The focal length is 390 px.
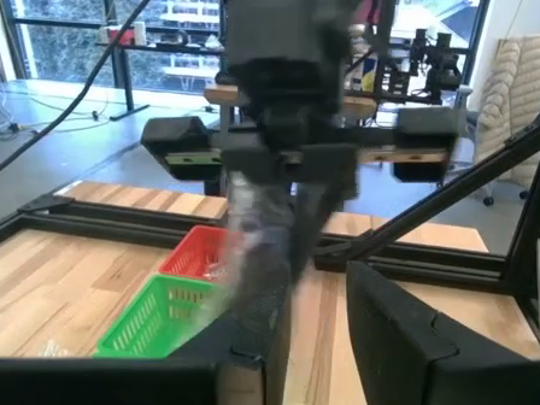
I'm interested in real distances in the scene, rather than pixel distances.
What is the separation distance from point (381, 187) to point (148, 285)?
2773 mm

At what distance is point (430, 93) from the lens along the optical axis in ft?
5.795

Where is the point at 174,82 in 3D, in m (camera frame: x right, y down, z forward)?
(-1.026, -1.289, 4.276)

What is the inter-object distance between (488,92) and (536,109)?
32.5 centimetres

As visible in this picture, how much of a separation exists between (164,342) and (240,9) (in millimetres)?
345

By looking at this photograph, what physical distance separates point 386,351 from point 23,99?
5.245 meters

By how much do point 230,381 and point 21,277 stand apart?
0.571 meters

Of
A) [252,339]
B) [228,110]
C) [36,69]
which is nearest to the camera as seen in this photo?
[252,339]

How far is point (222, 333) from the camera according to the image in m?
0.065

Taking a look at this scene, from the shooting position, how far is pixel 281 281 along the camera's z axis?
9.0cm

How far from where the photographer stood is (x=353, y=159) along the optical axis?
0.205 metres

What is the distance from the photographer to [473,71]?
3601 millimetres

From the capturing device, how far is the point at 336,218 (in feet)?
2.243

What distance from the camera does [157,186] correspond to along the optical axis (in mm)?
2737

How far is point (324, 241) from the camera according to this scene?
574 millimetres

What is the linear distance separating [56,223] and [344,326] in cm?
45.8

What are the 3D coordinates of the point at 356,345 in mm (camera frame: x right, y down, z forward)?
(20, 34, 91)

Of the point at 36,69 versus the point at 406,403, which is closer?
the point at 406,403

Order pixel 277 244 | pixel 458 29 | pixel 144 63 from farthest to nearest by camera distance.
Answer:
pixel 144 63, pixel 458 29, pixel 277 244

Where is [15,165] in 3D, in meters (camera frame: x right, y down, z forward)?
(-1.915, -0.275, 3.012)

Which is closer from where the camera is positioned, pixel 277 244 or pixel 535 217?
pixel 277 244

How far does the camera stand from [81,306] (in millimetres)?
463

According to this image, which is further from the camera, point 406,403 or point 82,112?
point 82,112
